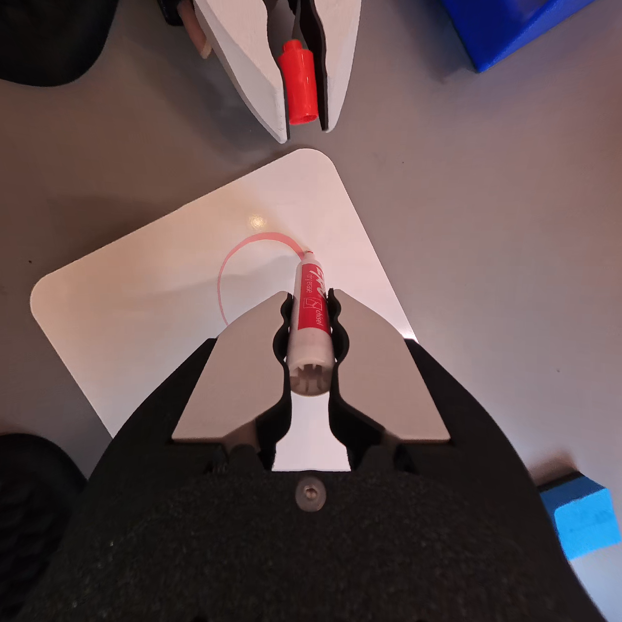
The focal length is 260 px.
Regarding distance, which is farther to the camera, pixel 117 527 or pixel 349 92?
pixel 349 92

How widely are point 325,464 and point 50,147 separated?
11.56 inches

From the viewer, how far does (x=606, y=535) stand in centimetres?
20.6

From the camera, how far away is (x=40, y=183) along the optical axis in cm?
17.3

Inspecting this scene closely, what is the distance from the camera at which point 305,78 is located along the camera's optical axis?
0.116 meters

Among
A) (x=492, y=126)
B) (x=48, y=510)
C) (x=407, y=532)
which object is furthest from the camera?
(x=492, y=126)

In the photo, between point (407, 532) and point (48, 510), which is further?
point (48, 510)

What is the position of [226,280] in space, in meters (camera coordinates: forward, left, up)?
(0.187, 0.061, 0.022)

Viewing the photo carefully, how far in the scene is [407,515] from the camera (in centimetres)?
4.7

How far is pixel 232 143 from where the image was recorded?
182 mm

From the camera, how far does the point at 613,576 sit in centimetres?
23.5

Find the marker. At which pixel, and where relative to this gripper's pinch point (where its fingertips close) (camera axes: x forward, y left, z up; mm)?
[311,314], offset (-37, -1, -10)

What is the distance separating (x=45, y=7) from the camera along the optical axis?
15.2 centimetres

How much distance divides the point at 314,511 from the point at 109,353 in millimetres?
196

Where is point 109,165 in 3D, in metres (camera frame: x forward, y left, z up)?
(0.176, 0.136, 0.099)

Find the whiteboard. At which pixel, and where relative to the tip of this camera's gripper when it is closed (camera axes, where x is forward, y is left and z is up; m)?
(134, 303), offset (0.039, 0.123, -0.003)

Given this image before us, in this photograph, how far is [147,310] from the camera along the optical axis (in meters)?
0.184

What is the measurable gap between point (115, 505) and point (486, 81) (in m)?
0.305

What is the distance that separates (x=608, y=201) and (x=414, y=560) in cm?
30.7
